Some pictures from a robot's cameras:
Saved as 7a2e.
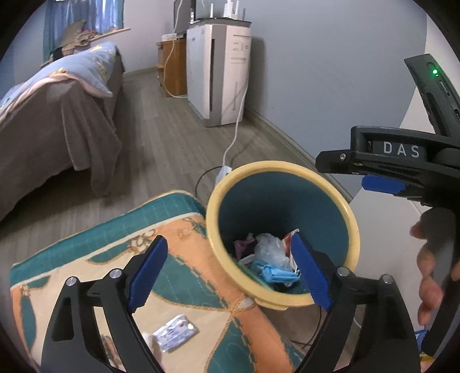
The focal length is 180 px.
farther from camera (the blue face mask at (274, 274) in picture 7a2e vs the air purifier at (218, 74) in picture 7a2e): air purifier
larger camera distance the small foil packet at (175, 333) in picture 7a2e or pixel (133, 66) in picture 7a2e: pixel (133, 66) in picture 7a2e
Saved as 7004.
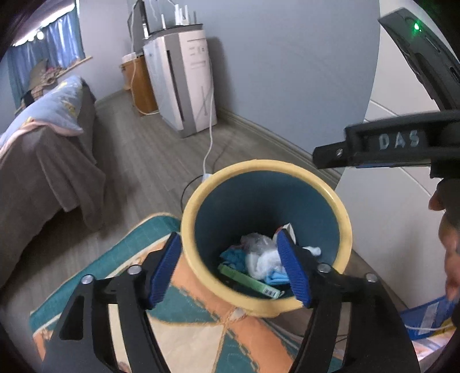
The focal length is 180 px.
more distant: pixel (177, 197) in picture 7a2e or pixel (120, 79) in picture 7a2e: pixel (120, 79) in picture 7a2e
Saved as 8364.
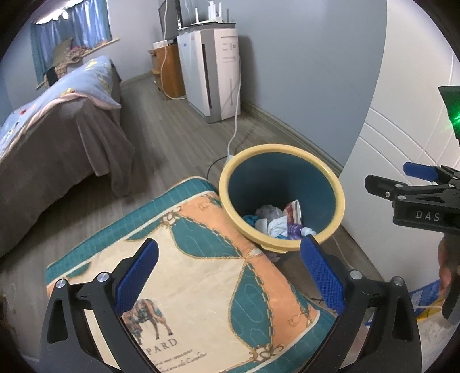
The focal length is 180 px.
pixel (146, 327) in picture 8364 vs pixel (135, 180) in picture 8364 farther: pixel (135, 180) in picture 8364
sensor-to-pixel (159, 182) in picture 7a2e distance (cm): 63.6
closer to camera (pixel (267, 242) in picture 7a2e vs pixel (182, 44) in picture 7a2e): pixel (267, 242) in picture 7a2e
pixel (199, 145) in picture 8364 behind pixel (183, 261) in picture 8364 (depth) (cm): 58.8
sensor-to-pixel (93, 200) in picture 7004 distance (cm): 55.5
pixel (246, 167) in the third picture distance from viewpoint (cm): 40.5
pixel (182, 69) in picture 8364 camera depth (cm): 96.2
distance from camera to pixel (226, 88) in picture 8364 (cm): 87.5
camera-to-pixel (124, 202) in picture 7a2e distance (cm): 55.8
